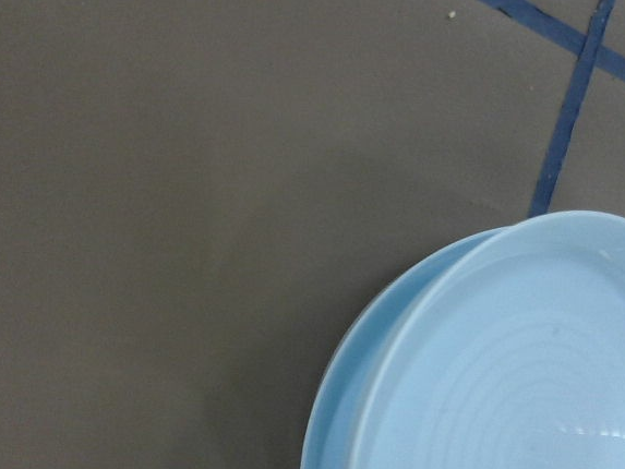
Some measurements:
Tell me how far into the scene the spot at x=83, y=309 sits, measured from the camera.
0.176 m
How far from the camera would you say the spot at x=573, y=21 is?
0.233 m
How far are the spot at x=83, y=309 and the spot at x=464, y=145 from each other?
0.162 m
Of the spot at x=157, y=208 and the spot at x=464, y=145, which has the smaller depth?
The spot at x=157, y=208
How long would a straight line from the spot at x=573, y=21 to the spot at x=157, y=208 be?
0.198 m
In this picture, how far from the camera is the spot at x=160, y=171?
0.182 m
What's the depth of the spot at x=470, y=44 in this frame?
0.218 m
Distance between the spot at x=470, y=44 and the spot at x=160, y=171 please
0.137 m
